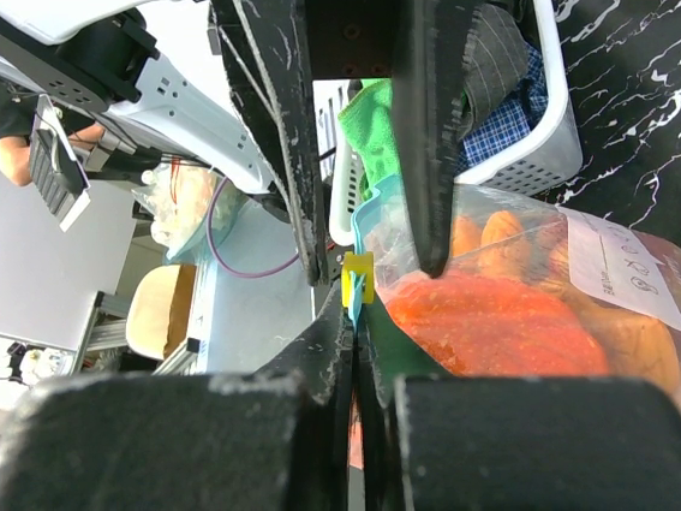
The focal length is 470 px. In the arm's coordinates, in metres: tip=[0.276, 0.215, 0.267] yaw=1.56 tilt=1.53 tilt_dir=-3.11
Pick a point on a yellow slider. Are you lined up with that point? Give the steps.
Yellow slider: at (357, 277)
Spot straight below the gripper: (665, 426)
Offset right in the image ≈ 0.020 m, ignoring height (the point only appears left of the landing spot because of the viewpoint)
Offset up in the image ≈ -0.011 m, ignoring height (the point only appears above the landing spot because of the viewpoint)
Image right, in the arm's axes = (cos(yaw), sin(yaw)) = (cos(1.56), sin(1.56)) = (0.011, 1.000)
Image up, in the arm's axes = (-sin(yaw), cos(yaw)) = (-1.000, 0.011)
Move = offset right × image right + offset up × image up = 0.020 × (0.011, 1.000) + (-0.011) × (-1.000, 0.011) = (0.011, 0.020) m
New position = tip + move = (0.276, 0.215) + (0.011, 0.020) = (0.287, 0.235) m
Distance to move = √(0.011² + 0.020²) = 0.023 m
Lined up (within 0.02 m)? 0.023 ≥ 0.02, so no
